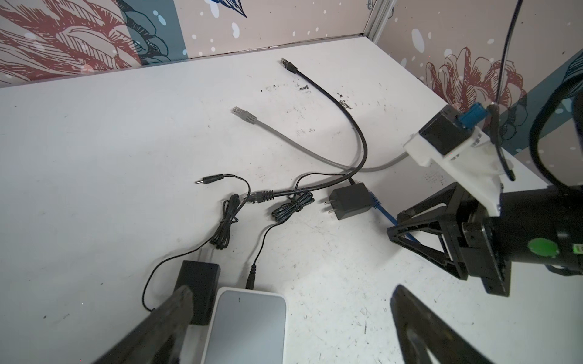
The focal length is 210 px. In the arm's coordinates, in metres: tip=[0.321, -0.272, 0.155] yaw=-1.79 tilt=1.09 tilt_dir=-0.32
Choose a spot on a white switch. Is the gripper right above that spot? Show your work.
White switch: pixel (249, 328)
Spot straight below the gripper: (264, 315)
Error right in the picture: about -0.012 m
Error up in the picture: about -0.009 m
Picture right, in the arm's axes = (cos(yaw), sin(yaw)) = (cos(-1.79), sin(-1.79)) = (-0.217, -0.976)
Picture up, in the arm's axes = (-sin(yaw), cos(yaw)) = (0.976, -0.217)
Move = error right * picture right + error up * picture up = -0.012 * (-0.217, -0.976) + (-0.009) * (0.976, -0.217) = (-0.006, 0.014) m
Target = tip + move = (0.321, -0.272) + (-0.006, 0.014) = (0.315, -0.258) m
Distance to move = sqrt((-0.006)^2 + 0.014^2) = 0.015 m
Lined up (within 0.02 m)? 0.015 < 0.02, so yes
